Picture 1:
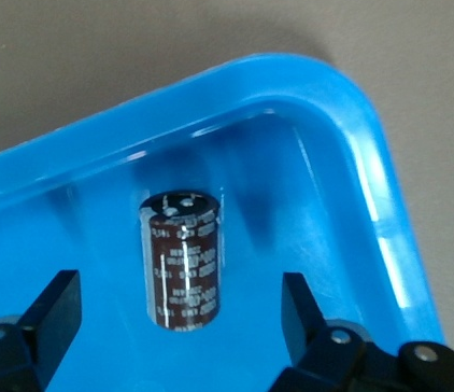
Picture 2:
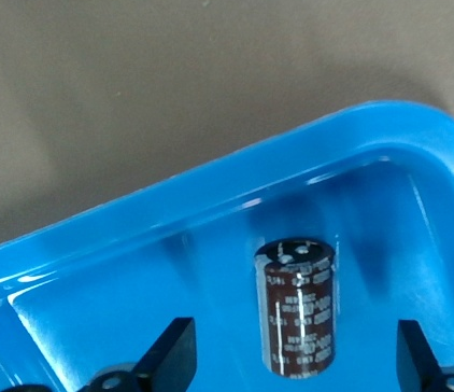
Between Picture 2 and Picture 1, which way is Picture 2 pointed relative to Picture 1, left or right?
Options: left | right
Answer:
left
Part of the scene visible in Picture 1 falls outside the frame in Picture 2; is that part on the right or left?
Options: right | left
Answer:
right
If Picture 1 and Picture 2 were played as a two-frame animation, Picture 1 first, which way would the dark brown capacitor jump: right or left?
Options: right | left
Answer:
right
